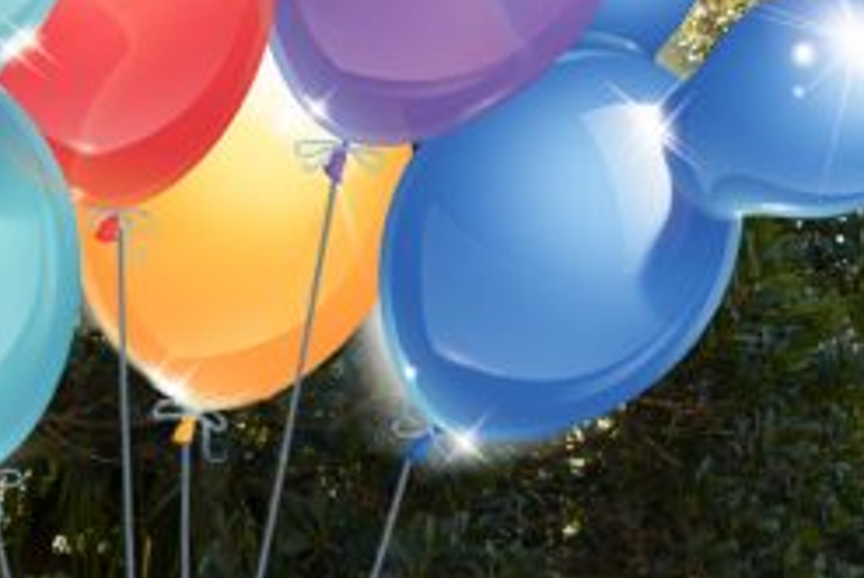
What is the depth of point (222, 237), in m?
2.709
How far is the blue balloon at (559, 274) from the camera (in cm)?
255.5
